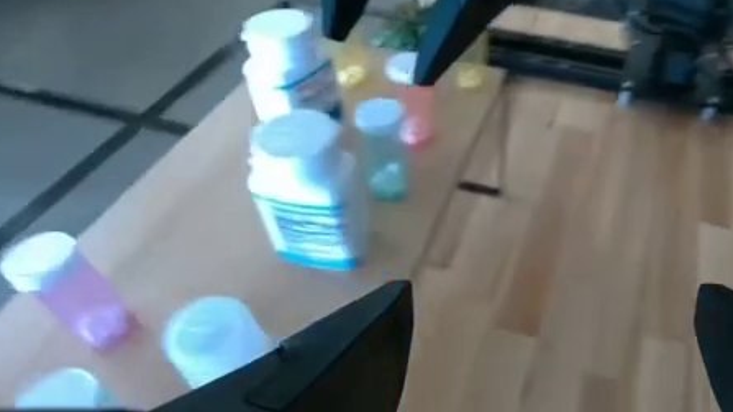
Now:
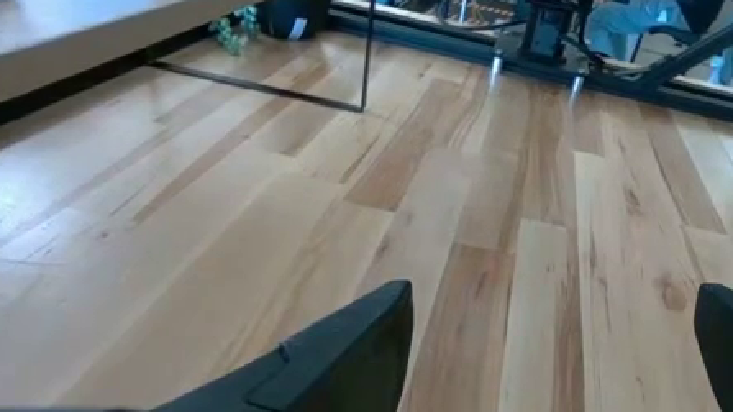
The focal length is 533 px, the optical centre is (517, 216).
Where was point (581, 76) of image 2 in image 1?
[713, 106]
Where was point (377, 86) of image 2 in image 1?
[513, 149]
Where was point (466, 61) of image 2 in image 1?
[597, 88]
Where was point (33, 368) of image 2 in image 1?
out of view
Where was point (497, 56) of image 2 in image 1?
[626, 89]
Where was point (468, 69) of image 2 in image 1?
[598, 103]
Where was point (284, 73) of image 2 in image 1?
hidden
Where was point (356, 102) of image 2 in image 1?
[494, 182]
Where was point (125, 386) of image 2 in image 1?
out of view
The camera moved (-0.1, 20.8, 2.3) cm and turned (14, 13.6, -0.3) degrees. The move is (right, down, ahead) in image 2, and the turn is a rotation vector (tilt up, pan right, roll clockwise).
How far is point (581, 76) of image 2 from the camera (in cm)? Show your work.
Same point in image 1: (713, 106)
Lens distortion: small
With the camera's turn undone = (713, 106) rotated by (-14, -13.6, 0.3) degrees = (576, 241)
Parallax in y = 241 - 76 = 165 px
Pixels from centre = 241 - 216 = 25 px
Depth = (focal length · move down - pixels from centre · move ahead) / parallax = (533 · 20.8 - 25 · 2.3) / 165 = (11086.4 - 57.5) / 165 = 11028.9 / 165 = 66.8 cm
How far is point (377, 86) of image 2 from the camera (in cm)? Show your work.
Same point in image 1: (513, 149)
Lens distortion: small
With the camera's turn undone = (513, 149) rotated by (-14, -13.6, 0.3) degrees = (383, 280)
Parallax in y = 280 - 86 = 194 px
Pixels from centre = 280 - 216 = 64 px
Depth = (focal length · move down - pixels from centre · move ahead) / parallax = (533 · 20.8 - 64 · 2.3) / 194 = (11086.4 - 147.2) / 194 = 10939.2 / 194 = 56.4 cm
